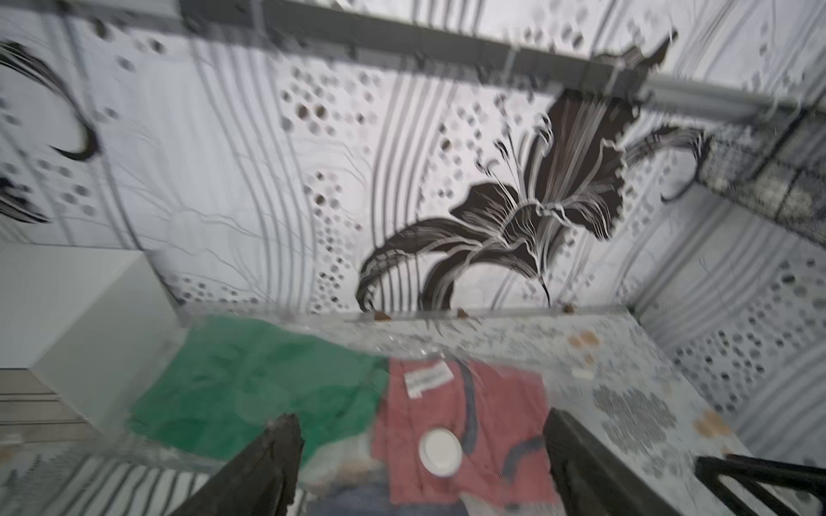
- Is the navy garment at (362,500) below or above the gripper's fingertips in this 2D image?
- Below.
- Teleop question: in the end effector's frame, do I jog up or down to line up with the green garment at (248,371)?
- Down.
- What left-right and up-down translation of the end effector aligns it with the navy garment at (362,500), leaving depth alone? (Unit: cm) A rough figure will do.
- Left by 7 cm, down by 30 cm.
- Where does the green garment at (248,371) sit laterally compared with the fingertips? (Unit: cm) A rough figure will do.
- Left by 25 cm.
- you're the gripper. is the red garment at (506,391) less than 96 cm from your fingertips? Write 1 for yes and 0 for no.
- 1
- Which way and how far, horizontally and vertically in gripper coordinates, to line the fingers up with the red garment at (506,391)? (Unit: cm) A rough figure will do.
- Right by 14 cm, down by 29 cm.
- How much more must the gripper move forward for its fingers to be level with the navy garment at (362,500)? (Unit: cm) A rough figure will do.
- 12 cm.
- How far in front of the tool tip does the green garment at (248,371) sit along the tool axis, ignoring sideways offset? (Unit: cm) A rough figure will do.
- 25 cm.
